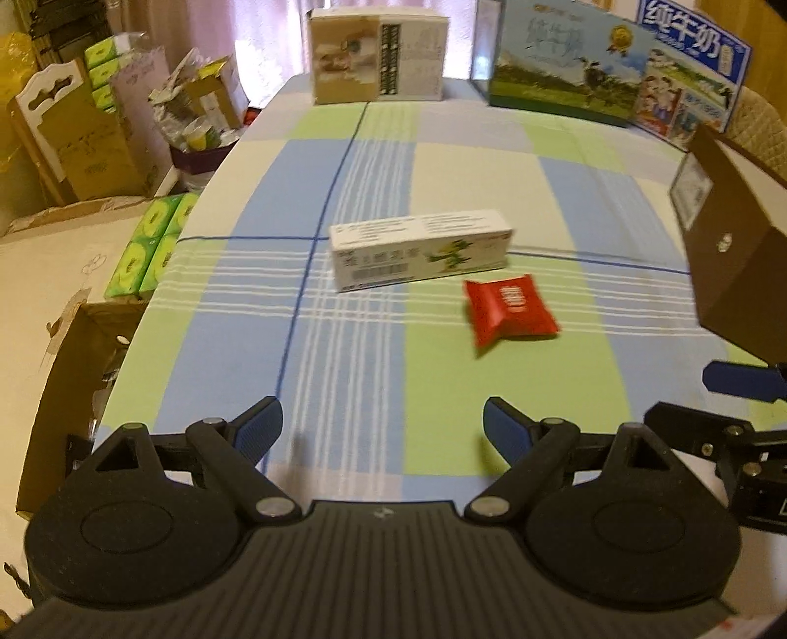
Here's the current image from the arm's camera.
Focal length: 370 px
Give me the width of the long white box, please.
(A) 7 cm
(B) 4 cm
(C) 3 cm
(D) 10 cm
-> (B) 4 cm
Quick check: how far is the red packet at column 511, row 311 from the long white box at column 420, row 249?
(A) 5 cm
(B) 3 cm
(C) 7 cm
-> (C) 7 cm
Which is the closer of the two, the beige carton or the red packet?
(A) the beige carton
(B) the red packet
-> (B) the red packet
